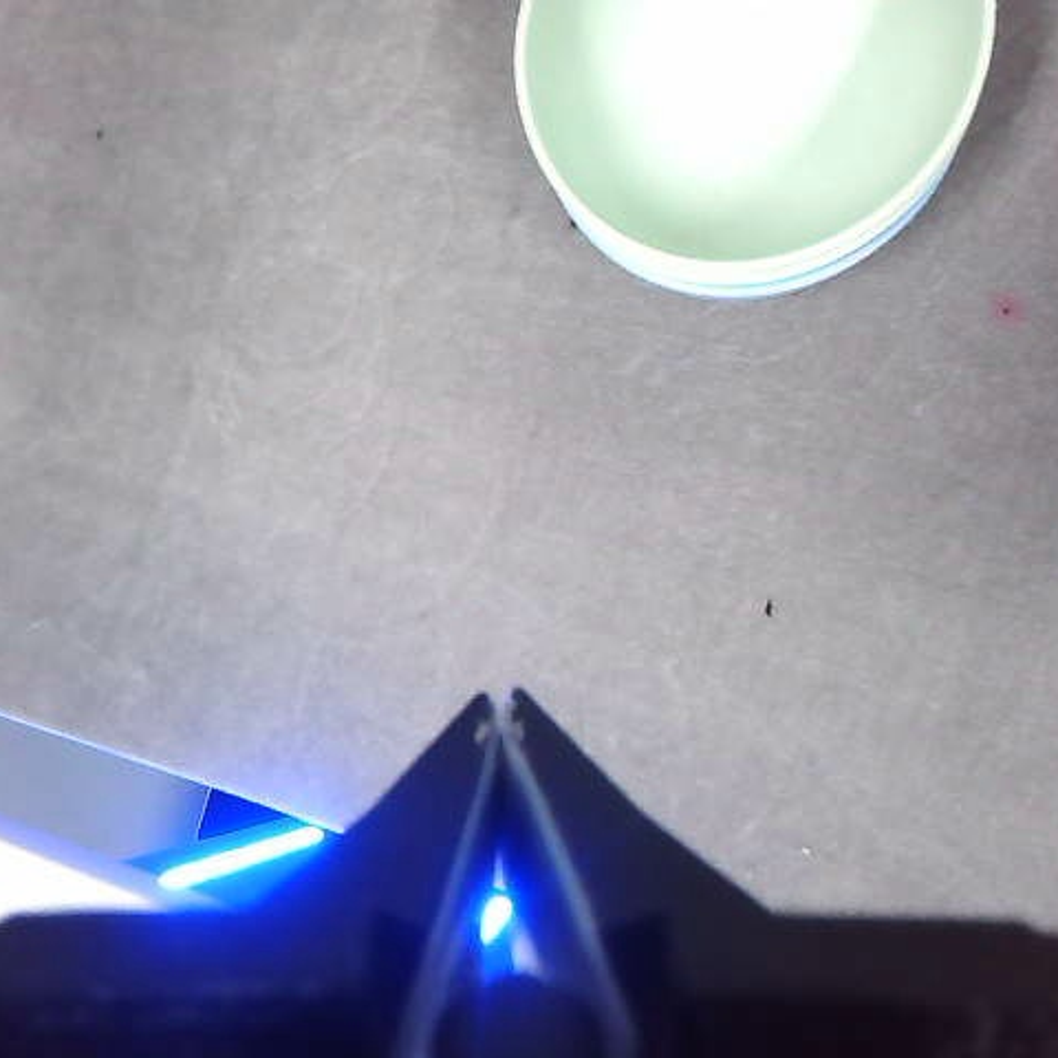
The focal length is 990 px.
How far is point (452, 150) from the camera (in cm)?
40.1
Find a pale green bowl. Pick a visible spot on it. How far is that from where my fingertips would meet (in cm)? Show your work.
Where the fingertips would meet: at (501, 717), depth ≈ 13.4 cm
Pale green bowl: at (732, 144), depth ≈ 37.1 cm
Ahead = object depth − fingertip depth = 37.1 − 13.4 = 23.7 cm
Right of the fingertips ≈ 8.6 cm
Down from the fingertips ≈ -16.8 cm
Distance = √(ahead² + right² + down²) = √(23.7² + 8.6² + (-16.8)²) = 30.3 cm
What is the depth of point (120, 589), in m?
0.42
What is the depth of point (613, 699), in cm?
37.5
